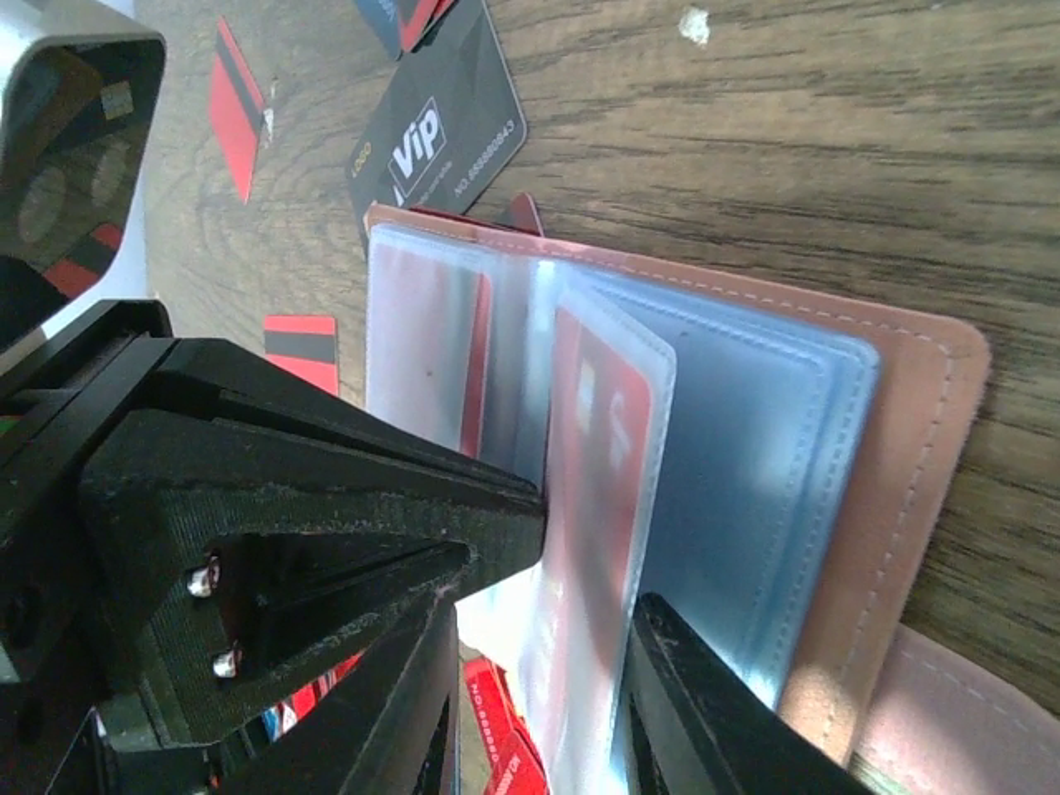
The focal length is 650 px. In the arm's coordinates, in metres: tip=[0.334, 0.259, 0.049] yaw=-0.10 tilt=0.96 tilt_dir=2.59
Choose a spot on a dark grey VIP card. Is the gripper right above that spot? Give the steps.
Dark grey VIP card: pixel (441, 133)
Spot straight below the gripper: (597, 611)
Gap right in the picture ~ -0.077 m
Gap up in the picture ~ 0.098 m
Picture right, in the arm's axes = (cos(yaw), sin(yaw)) = (cos(-0.10), sin(-0.10)) = (0.995, -0.100)
Picture up, in the arm's axes = (-sin(yaw), cos(yaw)) = (0.100, 0.995)
Move = gap right * picture right + gap up * picture up = -0.077 * (0.995, -0.100) + 0.098 * (0.100, 0.995) = (-0.067, 0.105) m
Goal = tip + move = (0.334, 0.259) + (-0.067, 0.105) = (0.267, 0.364) m
Distance to move = sqrt((-0.067)**2 + 0.105**2) = 0.125 m
Lined up (within 0.02 m)? 0.125 >= 0.02, so no
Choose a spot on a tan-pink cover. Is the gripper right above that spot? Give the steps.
Tan-pink cover: pixel (915, 434)
Spot straight below the gripper: (597, 611)
Gap right in the picture ~ 0.038 m
Gap up in the picture ~ 0.030 m
Picture right, in the arm's axes = (cos(yaw), sin(yaw)) = (cos(-0.10), sin(-0.10)) = (0.995, -0.100)
Picture up, in the arm's axes = (-sin(yaw), cos(yaw)) = (0.100, 0.995)
Move = gap right * picture right + gap up * picture up = 0.038 * (0.995, -0.100) + 0.030 * (0.100, 0.995) = (0.041, 0.026) m
Goal = tip + move = (0.334, 0.259) + (0.041, 0.026) = (0.375, 0.285) m
Distance to move = sqrt(0.041**2 + 0.026**2) = 0.049 m
Lined up (within 0.02 m)? 0.049 >= 0.02, so no
